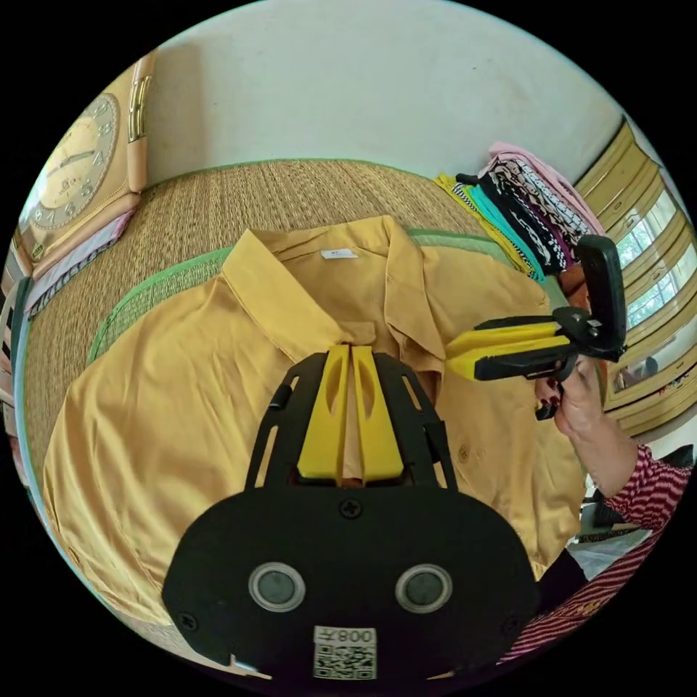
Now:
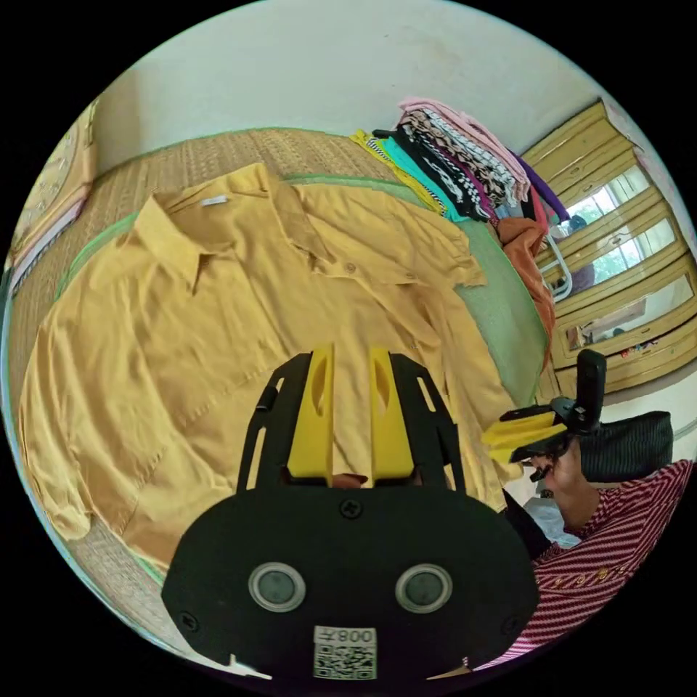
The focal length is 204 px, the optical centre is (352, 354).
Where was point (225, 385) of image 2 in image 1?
hidden
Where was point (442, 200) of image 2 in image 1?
[530, 259]
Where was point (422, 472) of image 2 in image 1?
on the gripper
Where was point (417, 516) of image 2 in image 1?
on the gripper
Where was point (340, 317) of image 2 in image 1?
[485, 421]
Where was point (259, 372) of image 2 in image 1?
hidden
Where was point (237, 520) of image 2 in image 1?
on the gripper
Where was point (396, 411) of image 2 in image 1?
moved
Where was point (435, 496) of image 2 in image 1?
on the gripper
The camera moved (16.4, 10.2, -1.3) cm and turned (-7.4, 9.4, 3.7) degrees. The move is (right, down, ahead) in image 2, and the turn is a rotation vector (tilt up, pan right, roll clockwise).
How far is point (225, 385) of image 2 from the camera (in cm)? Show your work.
Same point in image 1: hidden, so can't triangulate
Depth by eye ≈ 20.7 cm
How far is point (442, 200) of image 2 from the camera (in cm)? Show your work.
Same point in image 1: (530, 259)
Lens distortion: too large to triangulate
Depth by eye ≈ 48.1 cm
